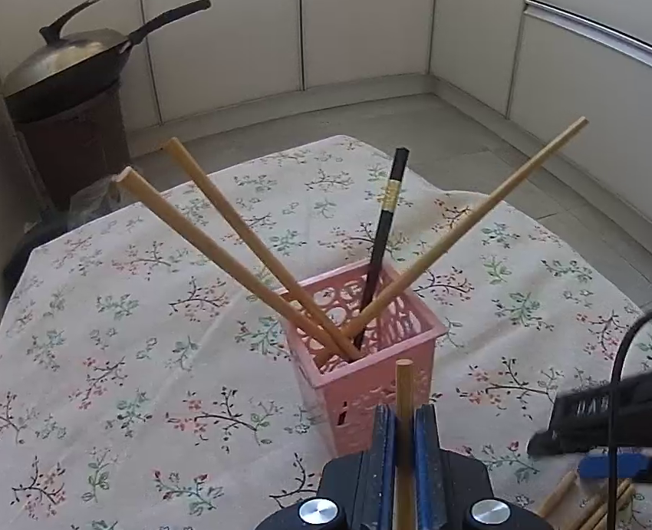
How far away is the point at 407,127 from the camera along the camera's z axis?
1.27 metres

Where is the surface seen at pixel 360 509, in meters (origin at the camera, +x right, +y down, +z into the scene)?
(0.005, 0.043, 0.075)

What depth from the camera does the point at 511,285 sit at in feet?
1.33

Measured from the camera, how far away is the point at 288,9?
112.2 centimetres

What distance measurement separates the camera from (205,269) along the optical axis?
44.3 cm

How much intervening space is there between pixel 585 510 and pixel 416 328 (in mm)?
169

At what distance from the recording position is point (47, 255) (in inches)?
19.89

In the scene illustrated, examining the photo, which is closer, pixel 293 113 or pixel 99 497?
pixel 99 497

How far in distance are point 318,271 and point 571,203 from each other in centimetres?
79.2

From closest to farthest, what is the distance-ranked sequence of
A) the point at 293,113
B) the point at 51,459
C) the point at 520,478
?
the point at 520,478
the point at 51,459
the point at 293,113

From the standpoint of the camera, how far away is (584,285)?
40.1cm

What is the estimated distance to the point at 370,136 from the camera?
4.064ft

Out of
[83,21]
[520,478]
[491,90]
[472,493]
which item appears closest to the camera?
[472,493]

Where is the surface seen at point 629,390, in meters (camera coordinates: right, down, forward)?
(0.128, 0.052, 0.166)

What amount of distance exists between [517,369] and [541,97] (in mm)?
860

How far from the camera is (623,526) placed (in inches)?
9.13

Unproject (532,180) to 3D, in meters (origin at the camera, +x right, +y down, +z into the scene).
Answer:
(0.486, -0.210, 1.045)

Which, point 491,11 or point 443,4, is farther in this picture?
point 443,4

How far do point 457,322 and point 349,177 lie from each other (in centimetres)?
24.1

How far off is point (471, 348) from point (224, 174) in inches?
14.43

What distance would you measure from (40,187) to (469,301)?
95.9 centimetres

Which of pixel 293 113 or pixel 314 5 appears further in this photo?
pixel 293 113

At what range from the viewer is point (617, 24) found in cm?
68.9
